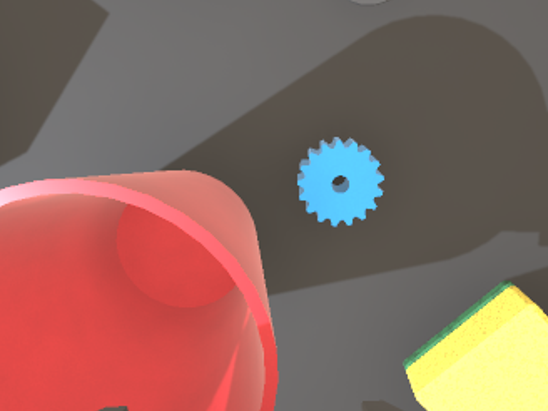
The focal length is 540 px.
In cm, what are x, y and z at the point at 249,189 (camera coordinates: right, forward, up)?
(-1.0, 22.1, 0.6)

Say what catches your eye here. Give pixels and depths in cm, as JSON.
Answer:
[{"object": "cup", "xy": [97, 324], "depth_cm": 19.4}, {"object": "gear", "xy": [345, 196], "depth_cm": 20.1}, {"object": "sponge", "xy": [532, 405], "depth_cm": 20.2}]

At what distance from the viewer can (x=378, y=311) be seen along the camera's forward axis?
0.229 m

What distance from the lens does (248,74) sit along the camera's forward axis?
212 millimetres

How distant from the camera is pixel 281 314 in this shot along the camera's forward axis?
0.231 m

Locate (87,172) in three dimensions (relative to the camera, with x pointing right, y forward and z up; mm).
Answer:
(-76, 223, 13)

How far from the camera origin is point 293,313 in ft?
0.757

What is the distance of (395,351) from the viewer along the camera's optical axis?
0.232 meters

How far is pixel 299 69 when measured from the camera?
21.0cm

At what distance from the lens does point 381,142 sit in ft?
0.703

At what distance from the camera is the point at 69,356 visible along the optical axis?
17.4cm
